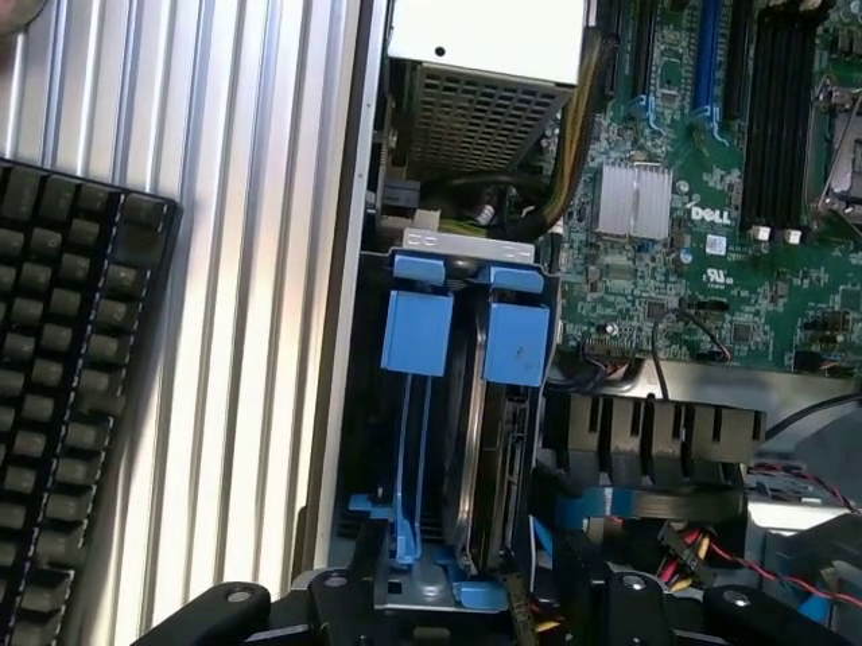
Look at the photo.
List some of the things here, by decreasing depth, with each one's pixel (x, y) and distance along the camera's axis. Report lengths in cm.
- green motherboard: [792, 302]; 33.0 cm
- silver heat sink: [635, 199]; 31.1 cm
- black keyboard: [84, 263]; 27.5 cm
- silver heat sink: [466, 120]; 20.0 cm

